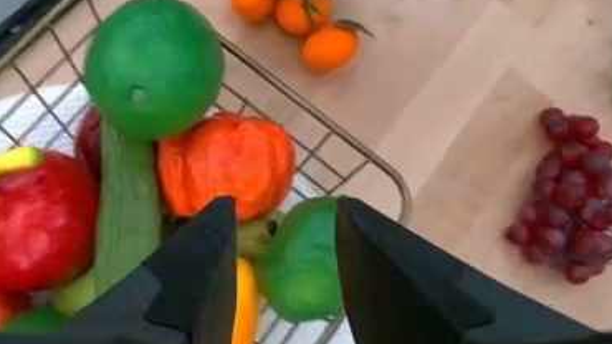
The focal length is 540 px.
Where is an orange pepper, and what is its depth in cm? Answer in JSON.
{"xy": [224, 166], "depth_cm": 27.1}
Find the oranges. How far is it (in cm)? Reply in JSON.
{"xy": [300, 5], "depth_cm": 41.1}
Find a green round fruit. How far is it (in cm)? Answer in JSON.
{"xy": [153, 65], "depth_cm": 23.7}
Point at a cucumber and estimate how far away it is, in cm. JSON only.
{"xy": [129, 200], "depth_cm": 27.9}
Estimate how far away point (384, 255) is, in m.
0.078
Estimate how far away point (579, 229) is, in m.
0.385
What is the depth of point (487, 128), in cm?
43.7
